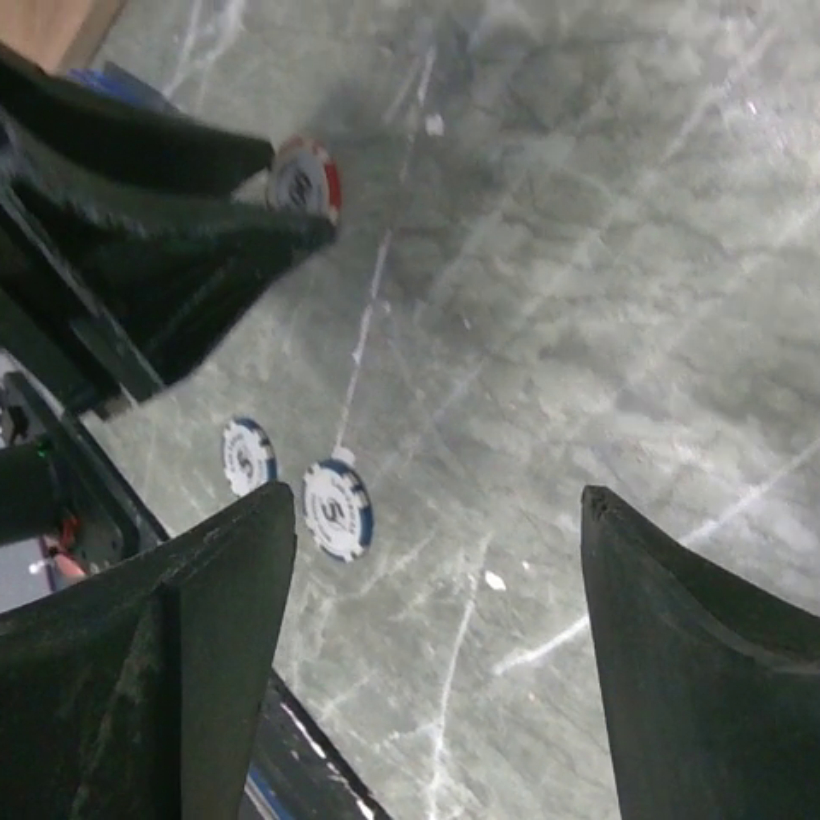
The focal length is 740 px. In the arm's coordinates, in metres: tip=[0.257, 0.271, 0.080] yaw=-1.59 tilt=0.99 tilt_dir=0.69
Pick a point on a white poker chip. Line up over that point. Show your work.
White poker chip: pixel (335, 496)
Spot straight below the gripper: (622, 444)
Gap right in the image ≈ -0.122 m
Gap up in the image ≈ -0.040 m
Image right, in the arm's axes = (cos(yaw), sin(yaw)) = (cos(-1.59), sin(-1.59)) = (-0.019, -1.000)
Image up, in the arm's axes = (-sin(yaw), cos(yaw)) = (1.000, -0.019)
Move = gap right · image right + gap up · image up = -0.122 · (-0.019, -1.000) + (-0.040) · (1.000, -0.019) = (-0.038, 0.123) m
Target = tip + move = (0.257, 0.271) + (-0.038, 0.123) = (0.219, 0.394) m
Distance to move = √((-0.038)² + 0.123²) = 0.129 m
Lined up before moving (within 0.02 m)? 0.129 ≥ 0.02, so no
